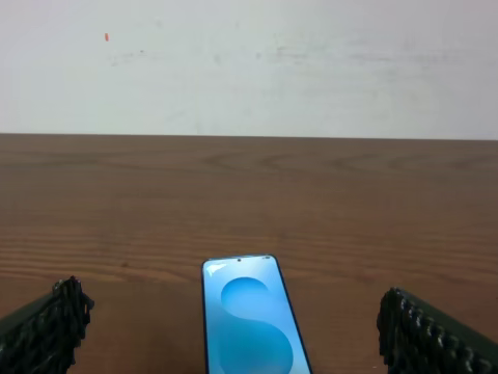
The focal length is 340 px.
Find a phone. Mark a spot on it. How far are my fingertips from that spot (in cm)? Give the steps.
Where the fingertips would meet: at (229, 306), depth ~ 9.5 cm
Phone: at (254, 346), depth ~ 25.6 cm
Forward = object depth - fingertip depth = 25.6 - 9.5 = 16.1 cm
Right of the fingertips ~ 1.7 cm
Down from the fingertips ~ 8.7 cm
Total distance = sqrt(forward**2 + right**2 + down**2) = sqrt(16.1**2 + 1.7**2 + 8.7**2) = 18.4 cm
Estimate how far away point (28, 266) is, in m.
0.333
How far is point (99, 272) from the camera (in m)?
0.329
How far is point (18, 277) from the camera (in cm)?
32.0
